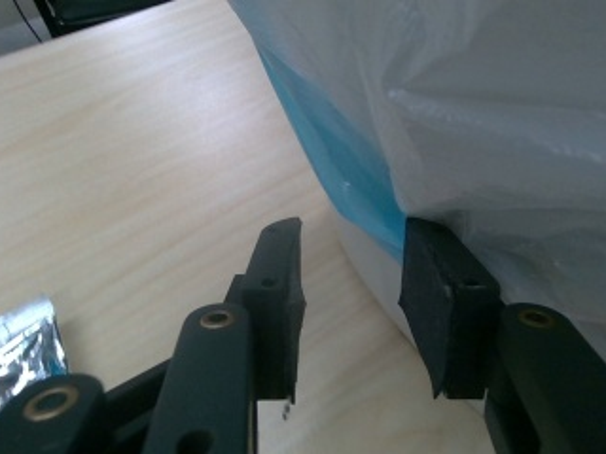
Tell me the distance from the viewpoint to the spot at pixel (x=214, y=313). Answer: I'd say 0.073 m.
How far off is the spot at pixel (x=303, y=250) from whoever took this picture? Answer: About 0.193 m from the camera.
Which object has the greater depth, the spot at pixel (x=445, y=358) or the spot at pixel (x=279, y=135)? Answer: I think the spot at pixel (x=279, y=135).
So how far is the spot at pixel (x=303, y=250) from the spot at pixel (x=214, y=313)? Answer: About 0.122 m, straight-line.
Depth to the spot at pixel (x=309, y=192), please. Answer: Maybe 0.216 m.
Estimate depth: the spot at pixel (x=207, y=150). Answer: About 0.238 m from the camera.
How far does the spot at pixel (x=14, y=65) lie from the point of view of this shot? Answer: Close to 0.299 m.
